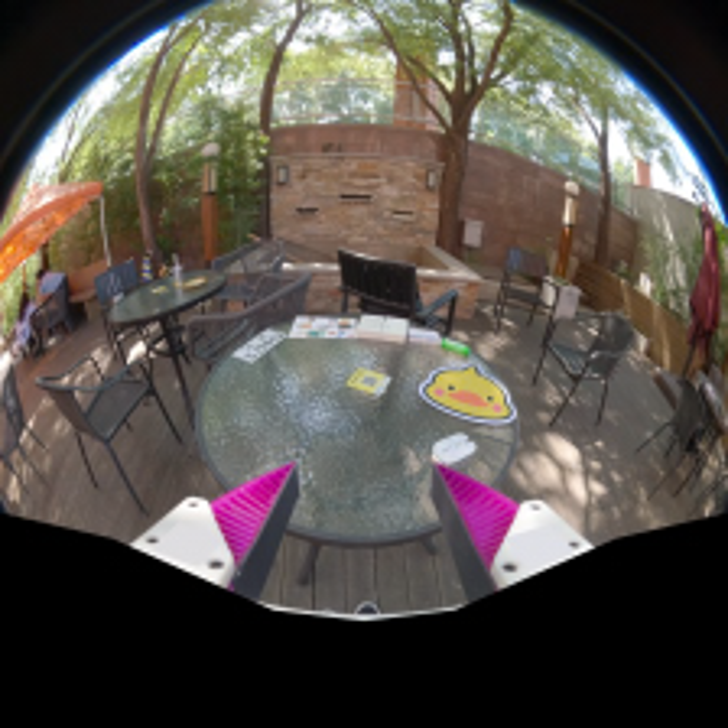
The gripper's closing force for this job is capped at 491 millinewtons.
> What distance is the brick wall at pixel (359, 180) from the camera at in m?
~3.57 m
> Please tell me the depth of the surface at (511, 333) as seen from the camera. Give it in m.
~2.71 m
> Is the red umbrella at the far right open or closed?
The red umbrella is closed, with its fabric hanging down.
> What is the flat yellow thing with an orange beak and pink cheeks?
A duck-face cutout
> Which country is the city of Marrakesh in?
Marrakesh is in Morocco.
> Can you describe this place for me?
This is a shaded outdoor patio with a wooden deck, dark metal chairs and glass-topped tables. Trees and a stone-faced wall stand in the background, and the nearest table holds papers and a few colourful items. Two gripper fingers with bright pink inner parts reach in from the bottom.
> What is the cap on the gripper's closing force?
491 millinewtons
